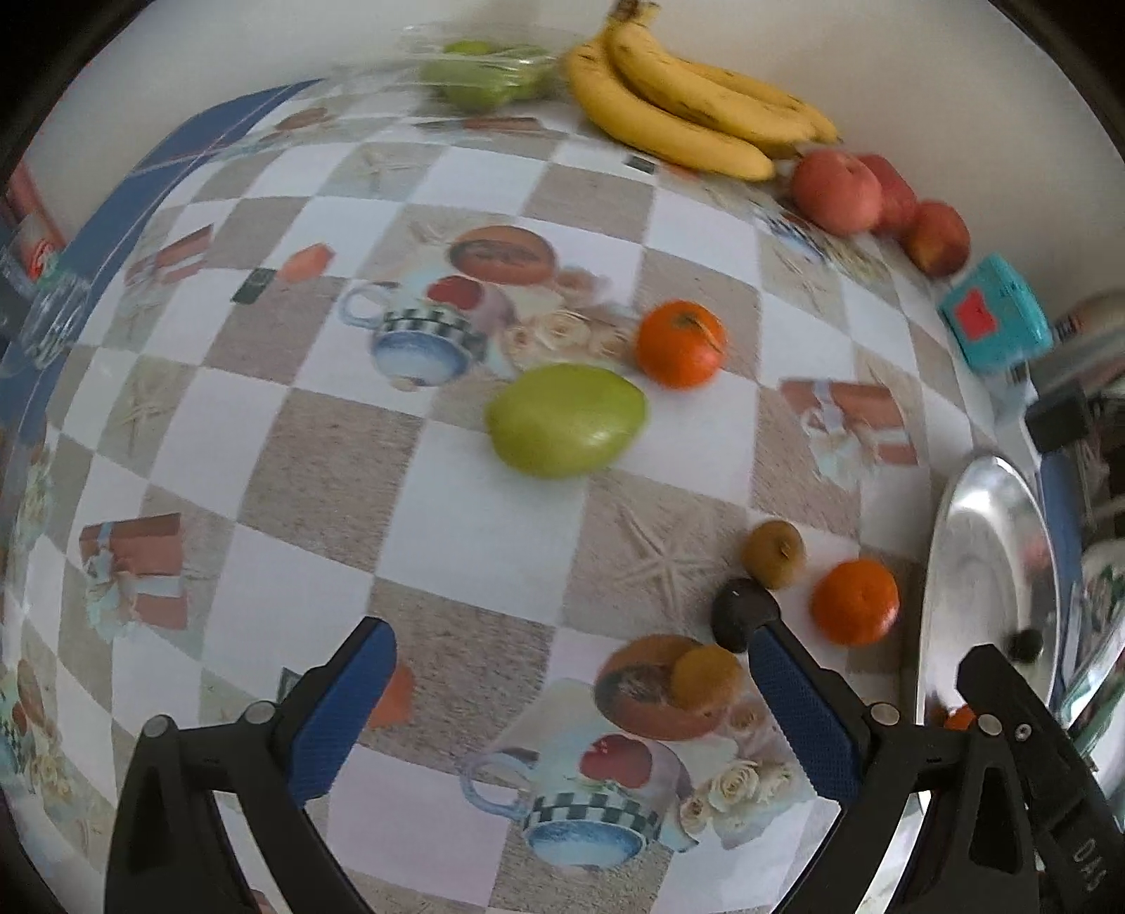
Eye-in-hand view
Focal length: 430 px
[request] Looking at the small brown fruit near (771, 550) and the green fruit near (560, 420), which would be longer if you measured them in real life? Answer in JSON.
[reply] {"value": "green fruit"}
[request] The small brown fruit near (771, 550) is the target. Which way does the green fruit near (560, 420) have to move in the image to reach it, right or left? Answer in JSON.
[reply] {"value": "right"}
